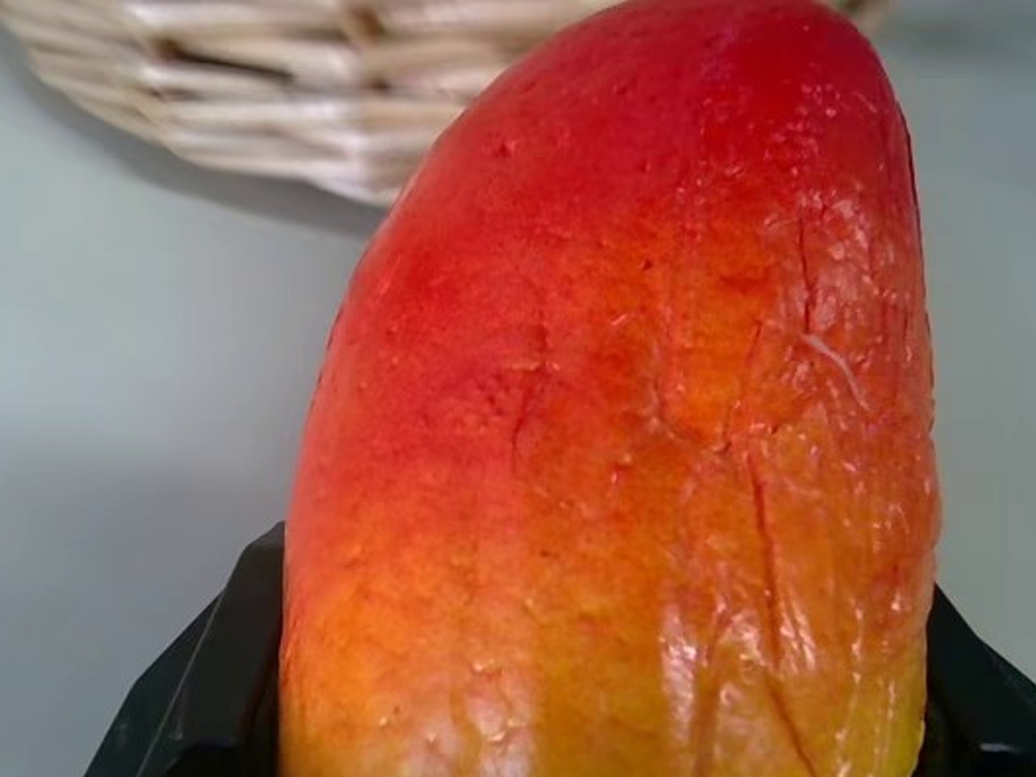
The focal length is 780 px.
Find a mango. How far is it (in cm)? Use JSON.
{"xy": [619, 493], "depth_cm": 5.4}
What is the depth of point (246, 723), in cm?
5.9
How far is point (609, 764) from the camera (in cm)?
5.2
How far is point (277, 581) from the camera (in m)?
0.07
